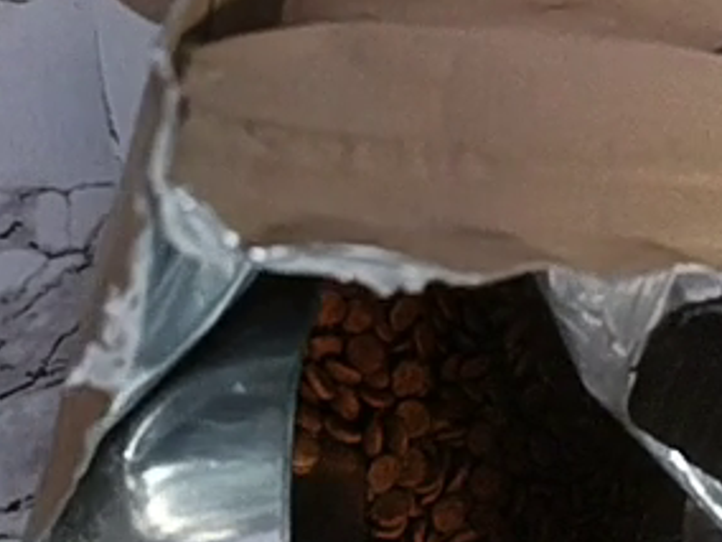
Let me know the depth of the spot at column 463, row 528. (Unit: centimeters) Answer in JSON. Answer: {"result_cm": 19.6}
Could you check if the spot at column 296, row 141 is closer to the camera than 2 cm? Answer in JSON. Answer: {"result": false}
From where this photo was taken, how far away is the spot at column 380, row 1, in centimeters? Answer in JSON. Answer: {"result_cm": 8.9}
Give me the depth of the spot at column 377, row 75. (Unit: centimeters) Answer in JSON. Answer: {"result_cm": 6.4}
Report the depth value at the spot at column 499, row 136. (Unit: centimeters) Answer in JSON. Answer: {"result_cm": 6.2}
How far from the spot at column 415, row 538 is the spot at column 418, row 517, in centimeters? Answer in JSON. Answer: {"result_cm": 0.5}
